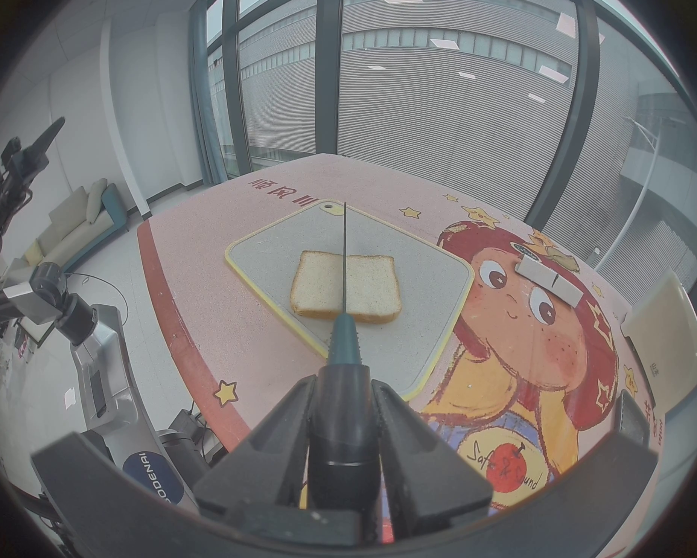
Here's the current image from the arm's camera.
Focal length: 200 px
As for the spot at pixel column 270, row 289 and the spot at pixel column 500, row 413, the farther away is the spot at pixel column 270, row 289.
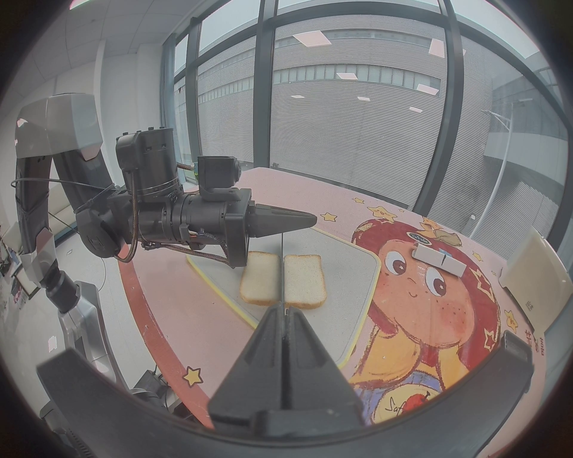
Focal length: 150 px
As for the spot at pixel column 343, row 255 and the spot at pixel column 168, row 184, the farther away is the spot at pixel column 343, row 255.
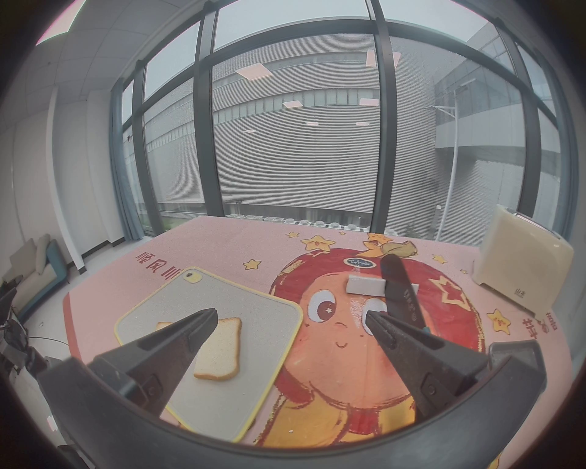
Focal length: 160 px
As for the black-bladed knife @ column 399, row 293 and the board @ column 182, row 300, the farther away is the board.
